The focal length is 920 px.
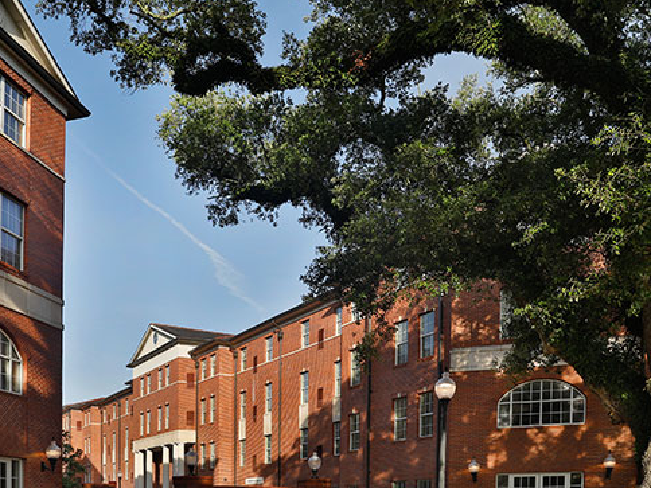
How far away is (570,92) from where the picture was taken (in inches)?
842

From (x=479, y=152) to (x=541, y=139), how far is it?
219 cm

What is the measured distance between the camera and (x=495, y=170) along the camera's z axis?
73.1 ft

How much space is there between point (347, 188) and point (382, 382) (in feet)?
57.0

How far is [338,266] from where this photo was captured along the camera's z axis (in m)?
26.0

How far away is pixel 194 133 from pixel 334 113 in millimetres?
9219

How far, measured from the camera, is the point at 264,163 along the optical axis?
29658 mm

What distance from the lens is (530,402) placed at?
111 feet

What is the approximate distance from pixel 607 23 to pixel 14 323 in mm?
15616

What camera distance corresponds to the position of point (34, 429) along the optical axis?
23.2 metres

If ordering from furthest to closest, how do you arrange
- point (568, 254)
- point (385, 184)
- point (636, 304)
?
point (385, 184)
point (568, 254)
point (636, 304)

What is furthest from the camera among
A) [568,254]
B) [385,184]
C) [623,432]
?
[623,432]

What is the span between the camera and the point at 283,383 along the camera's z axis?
52.7 m

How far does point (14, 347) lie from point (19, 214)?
11.7 ft

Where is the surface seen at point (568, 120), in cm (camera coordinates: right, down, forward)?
(565, -289, 2183)

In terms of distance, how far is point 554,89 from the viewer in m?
24.0

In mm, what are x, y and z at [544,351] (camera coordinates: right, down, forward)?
(5258, 2599, 22531)

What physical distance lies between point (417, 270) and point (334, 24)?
243 inches

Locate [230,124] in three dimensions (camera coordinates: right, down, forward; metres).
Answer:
(-3.06, -3.86, 29.37)

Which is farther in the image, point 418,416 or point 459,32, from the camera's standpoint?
point 418,416

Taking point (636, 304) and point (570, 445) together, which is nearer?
point (636, 304)

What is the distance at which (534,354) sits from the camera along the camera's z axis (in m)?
25.8

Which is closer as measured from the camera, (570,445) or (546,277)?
(546,277)
